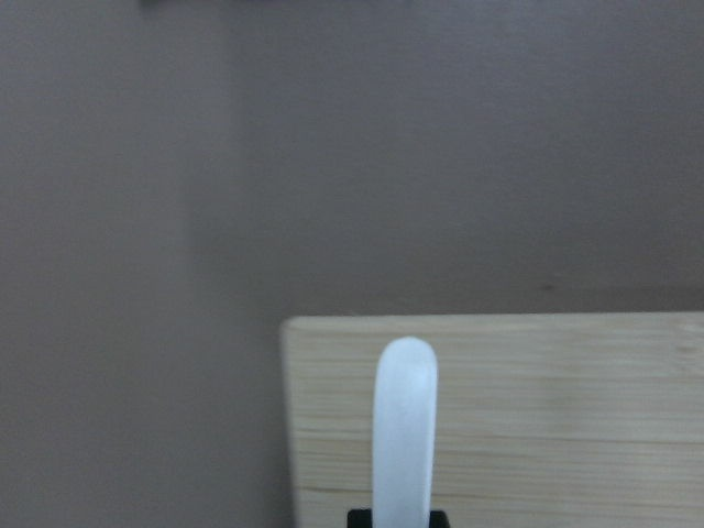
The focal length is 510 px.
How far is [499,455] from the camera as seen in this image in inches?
7.15

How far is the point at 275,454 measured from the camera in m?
0.214

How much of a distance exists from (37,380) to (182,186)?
0.113m

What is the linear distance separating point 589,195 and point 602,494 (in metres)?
0.106

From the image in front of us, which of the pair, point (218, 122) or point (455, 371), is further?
point (218, 122)

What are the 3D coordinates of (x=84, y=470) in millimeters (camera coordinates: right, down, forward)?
(-123, 95, 231)

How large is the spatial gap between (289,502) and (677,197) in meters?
0.192

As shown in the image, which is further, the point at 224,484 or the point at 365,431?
the point at 224,484

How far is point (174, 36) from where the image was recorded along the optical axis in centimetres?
21.0

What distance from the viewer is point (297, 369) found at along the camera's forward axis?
194mm

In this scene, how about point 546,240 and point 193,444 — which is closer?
point 546,240

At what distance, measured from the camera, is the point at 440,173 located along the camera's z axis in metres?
0.196

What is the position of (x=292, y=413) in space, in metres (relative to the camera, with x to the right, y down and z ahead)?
(-0.024, 0.058, 0.196)

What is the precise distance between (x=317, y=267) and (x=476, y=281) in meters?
0.063

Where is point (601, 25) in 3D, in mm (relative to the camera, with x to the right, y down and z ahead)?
(89, -85, 183)

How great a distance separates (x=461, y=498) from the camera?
0.185 m

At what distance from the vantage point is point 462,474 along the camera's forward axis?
0.184 metres

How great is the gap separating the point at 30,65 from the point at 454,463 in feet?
0.792

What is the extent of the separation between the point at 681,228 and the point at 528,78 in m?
0.077

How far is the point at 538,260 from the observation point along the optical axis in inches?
7.55

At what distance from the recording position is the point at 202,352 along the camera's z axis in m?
0.217
